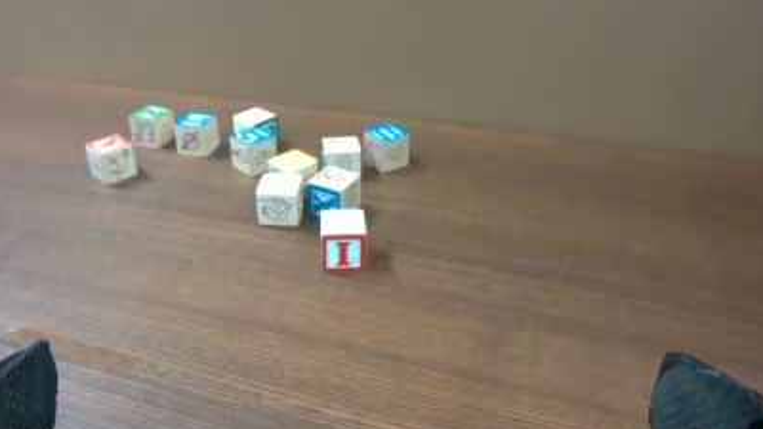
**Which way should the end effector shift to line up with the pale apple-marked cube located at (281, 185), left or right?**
Left.

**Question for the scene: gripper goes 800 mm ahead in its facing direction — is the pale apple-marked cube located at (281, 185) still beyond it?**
No.

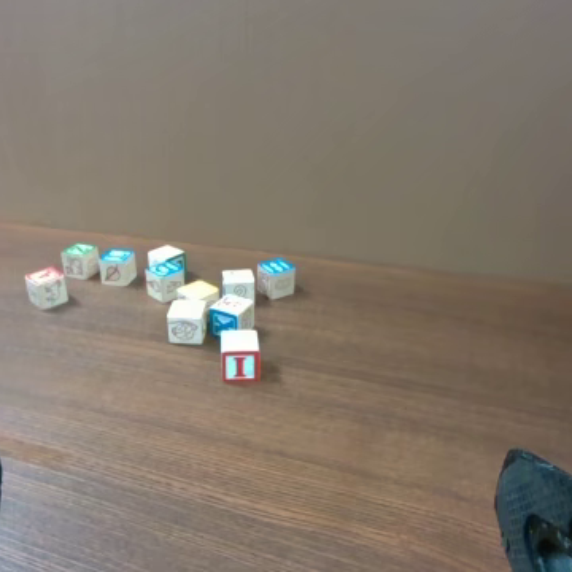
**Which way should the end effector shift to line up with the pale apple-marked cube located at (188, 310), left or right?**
Left.

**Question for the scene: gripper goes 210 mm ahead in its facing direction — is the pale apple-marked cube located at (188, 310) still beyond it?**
Yes.

